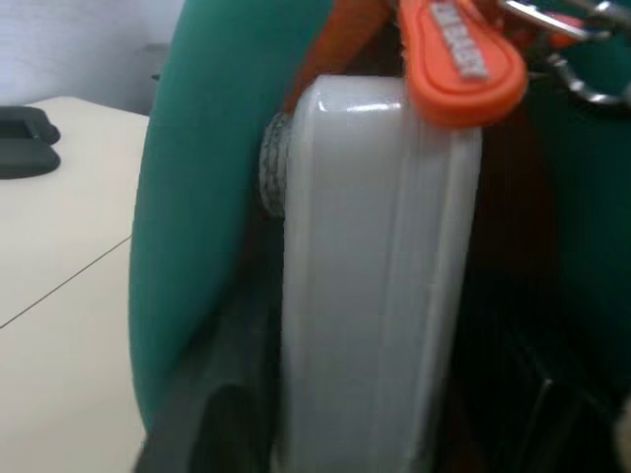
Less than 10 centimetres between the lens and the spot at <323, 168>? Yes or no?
Yes
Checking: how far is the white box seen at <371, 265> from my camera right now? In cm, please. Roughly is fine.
Approximately 6 centimetres.
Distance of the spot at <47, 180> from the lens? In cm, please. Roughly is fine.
I'd say 41 centimetres.
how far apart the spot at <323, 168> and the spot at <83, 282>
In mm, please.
Straight line: 307 millimetres.
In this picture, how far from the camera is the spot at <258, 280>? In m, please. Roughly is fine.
Looks like 0.07 metres.
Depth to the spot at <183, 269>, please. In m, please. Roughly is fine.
It's roughly 0.06 metres from the lens.
